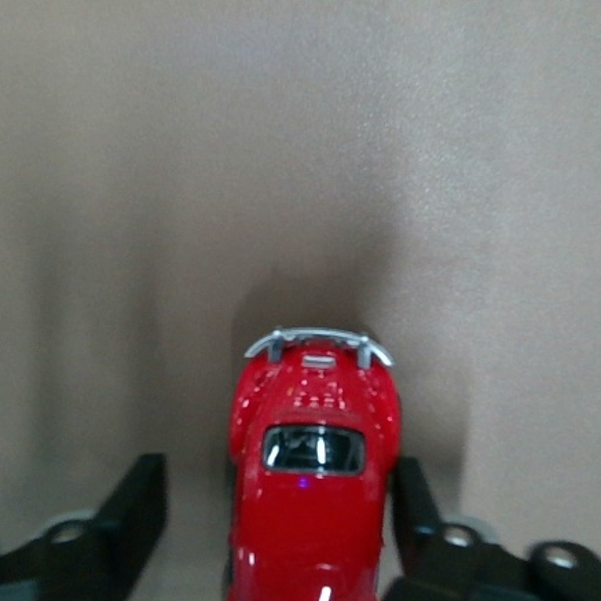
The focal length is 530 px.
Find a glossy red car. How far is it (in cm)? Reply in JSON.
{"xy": [317, 406], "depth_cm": 12.4}
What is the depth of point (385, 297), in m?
0.15
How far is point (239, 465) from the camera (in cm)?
13.1
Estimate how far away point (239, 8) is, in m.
0.14
